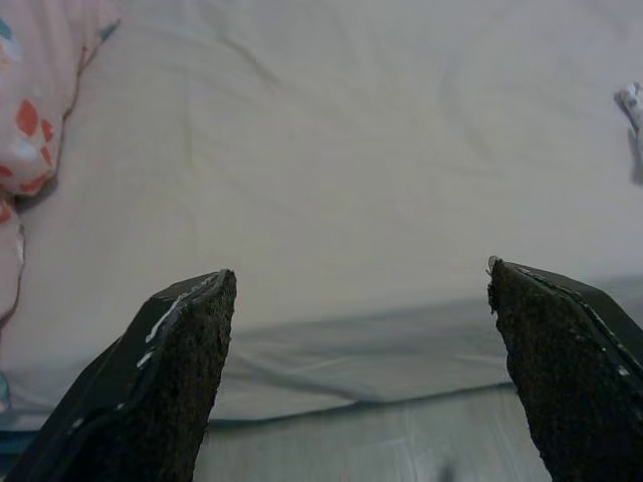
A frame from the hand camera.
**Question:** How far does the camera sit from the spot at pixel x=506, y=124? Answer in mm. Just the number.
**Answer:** 473

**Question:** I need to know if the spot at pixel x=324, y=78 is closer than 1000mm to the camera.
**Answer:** Yes

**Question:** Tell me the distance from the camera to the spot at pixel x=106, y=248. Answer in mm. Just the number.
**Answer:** 397

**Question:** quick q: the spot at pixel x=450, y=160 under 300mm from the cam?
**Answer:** No

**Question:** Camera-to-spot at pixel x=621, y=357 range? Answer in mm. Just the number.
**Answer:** 61

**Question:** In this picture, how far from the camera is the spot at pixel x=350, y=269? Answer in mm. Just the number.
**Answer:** 379

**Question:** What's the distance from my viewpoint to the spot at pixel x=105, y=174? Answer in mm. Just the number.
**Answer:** 444

